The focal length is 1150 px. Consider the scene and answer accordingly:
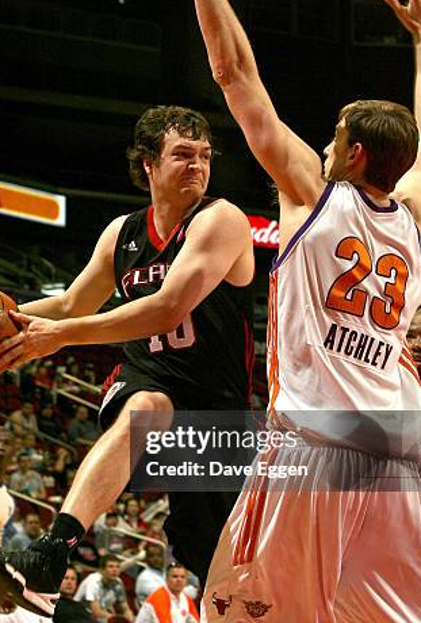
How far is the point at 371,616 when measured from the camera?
127 inches

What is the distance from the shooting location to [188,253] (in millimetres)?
3955

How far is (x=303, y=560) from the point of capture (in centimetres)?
314

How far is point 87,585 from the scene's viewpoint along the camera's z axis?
1085 centimetres

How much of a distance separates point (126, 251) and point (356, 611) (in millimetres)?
1780

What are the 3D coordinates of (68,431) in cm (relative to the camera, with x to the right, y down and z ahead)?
(-205, 173, 1653)

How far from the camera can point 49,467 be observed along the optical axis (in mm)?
14634

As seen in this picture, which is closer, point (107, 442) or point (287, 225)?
point (287, 225)

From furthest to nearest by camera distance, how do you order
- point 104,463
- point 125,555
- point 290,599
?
point 125,555
point 104,463
point 290,599

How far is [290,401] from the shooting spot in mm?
3327

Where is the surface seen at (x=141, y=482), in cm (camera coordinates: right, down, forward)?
(-29, 73, 490)

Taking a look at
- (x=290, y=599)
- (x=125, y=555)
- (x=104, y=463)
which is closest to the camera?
(x=290, y=599)

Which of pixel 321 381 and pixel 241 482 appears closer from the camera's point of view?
pixel 321 381

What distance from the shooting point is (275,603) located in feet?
10.4

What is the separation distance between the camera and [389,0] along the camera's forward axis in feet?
14.0

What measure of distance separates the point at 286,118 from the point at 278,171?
2148cm

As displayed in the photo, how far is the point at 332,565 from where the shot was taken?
3137mm

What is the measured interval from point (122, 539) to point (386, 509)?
10.2 metres

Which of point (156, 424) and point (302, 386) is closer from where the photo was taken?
point (302, 386)

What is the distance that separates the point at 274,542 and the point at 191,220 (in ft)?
4.80

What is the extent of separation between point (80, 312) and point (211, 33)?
145 cm

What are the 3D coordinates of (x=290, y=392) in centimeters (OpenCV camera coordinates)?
(23, 23, 334)

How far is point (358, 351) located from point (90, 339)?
845 mm
